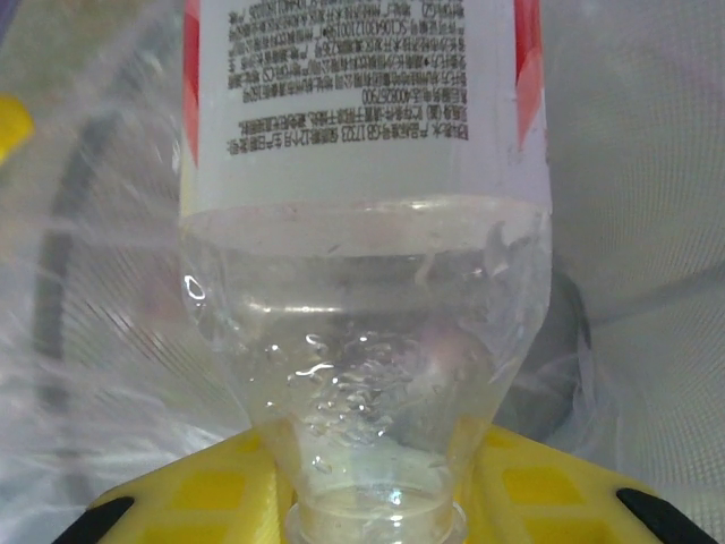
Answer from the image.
### How far is the point at 557,302 from where the picture was taken?
Its depth is about 372 mm.

### Is the point at 344,65 less than 40 mm out from the lens? (Y/N)
N

### How far is the point at 17,71 from me, looking through this camera?
552 mm or so.

### I'd like the distance from the camera to the point at 401,316.
Roughly 81 mm from the viewpoint.

### What's the camera's distance to the point at 263,34?
Around 75 mm.

